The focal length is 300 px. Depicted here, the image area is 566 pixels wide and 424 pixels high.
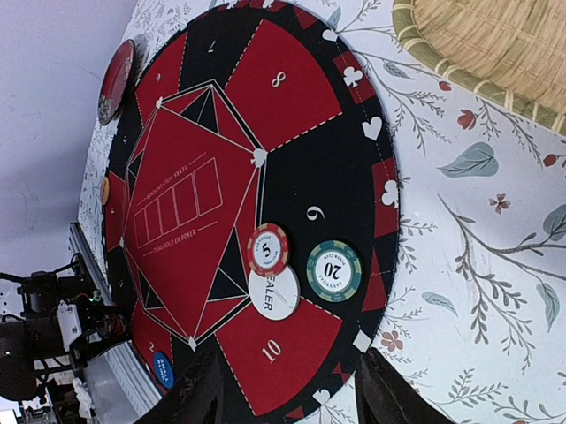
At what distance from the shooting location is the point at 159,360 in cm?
32.3

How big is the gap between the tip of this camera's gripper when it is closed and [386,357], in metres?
0.102

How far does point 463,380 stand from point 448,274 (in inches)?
2.59

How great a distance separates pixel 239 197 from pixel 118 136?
0.319 meters

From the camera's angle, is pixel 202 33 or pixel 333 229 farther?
pixel 202 33

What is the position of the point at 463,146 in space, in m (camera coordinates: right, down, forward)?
(0.098, -0.035, 0.143)

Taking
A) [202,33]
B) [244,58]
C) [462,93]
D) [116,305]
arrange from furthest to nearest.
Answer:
[116,305], [202,33], [244,58], [462,93]

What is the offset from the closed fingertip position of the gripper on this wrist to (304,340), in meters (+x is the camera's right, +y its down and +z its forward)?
(0.013, 0.040, 0.107)

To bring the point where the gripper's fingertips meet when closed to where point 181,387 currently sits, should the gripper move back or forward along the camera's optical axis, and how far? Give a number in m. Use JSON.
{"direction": "back", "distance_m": 0.025}

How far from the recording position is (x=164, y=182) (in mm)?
319

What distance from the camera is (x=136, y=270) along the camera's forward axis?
14.34 inches

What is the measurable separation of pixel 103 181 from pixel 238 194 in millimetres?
340

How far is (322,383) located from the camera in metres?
0.189

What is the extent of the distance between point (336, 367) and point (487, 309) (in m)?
0.105

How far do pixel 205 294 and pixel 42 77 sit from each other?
1.940ft

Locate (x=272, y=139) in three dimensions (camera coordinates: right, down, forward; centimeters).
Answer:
(-0.9, -5.4, 22.4)

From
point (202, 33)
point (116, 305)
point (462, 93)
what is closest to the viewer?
point (462, 93)

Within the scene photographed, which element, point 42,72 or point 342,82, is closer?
point 342,82

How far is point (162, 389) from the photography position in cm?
33.3

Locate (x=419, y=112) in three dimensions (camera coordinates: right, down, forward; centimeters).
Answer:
(7.9, -5.7, 15.9)

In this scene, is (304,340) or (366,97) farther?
(304,340)

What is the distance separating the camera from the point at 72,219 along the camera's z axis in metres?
0.638

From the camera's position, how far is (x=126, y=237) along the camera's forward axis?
38.7cm

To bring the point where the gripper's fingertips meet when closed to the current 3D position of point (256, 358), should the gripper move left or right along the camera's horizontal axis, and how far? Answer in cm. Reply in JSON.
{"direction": "left", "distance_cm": 2.5}

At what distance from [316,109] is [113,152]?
15.16 inches

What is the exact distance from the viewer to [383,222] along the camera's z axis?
170 mm

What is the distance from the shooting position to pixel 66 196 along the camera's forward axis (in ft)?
1.988
